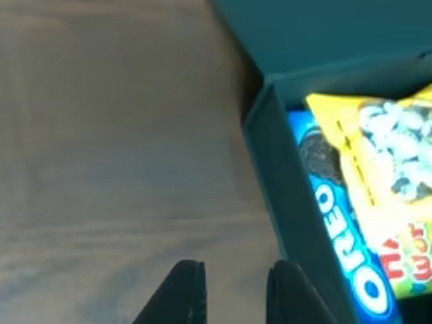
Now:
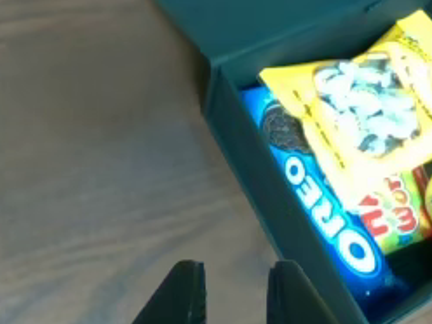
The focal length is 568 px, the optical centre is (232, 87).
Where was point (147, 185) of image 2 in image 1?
[176, 185]
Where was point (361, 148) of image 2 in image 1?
[393, 190]
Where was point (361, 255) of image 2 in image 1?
[375, 294]
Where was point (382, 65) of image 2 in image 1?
[425, 112]
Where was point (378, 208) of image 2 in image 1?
[398, 251]
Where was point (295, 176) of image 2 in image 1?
[323, 204]
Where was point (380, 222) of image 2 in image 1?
[397, 266]
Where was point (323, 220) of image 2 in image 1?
[343, 252]
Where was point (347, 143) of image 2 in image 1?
[380, 182]
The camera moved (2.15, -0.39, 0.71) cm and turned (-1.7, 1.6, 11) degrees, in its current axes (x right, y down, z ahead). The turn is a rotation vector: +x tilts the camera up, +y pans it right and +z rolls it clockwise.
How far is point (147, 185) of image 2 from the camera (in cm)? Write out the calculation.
Same point in image 1: (176, 185)
Lens distortion: small
Corrected for the turn = (176, 185) rotated by (1.7, -1.6, -11) degrees = (178, 178)
Shift in x = 178 - 147 = 31 px
Pixels from centre = 178 - 232 = -54 px
Depth = (focal length * move right - pixels from centre * move ahead) / shift = (568 * 2.15 - (-54) * 0.71) / 31 = (1221.2 - (-38.34)) / 31 = 1259.54 / 31 = 40.6 cm
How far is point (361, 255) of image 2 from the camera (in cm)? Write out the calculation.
Same point in image 1: (375, 294)
Lens distortion: small
Corrected for the turn = (375, 294) rotated by (1.7, -1.6, -11) degrees = (392, 245)
Shift in x = 392 - 361 = 31 px
Pixels from centre = 392 - 232 = 160 px
Depth = (focal length * move right - pixels from centre * move ahead) / shift = (568 * 2.15 - 160 * 0.71) / 31 = (1221.2 - 113.6) / 31 = 1107.6 / 31 = 35.7 cm
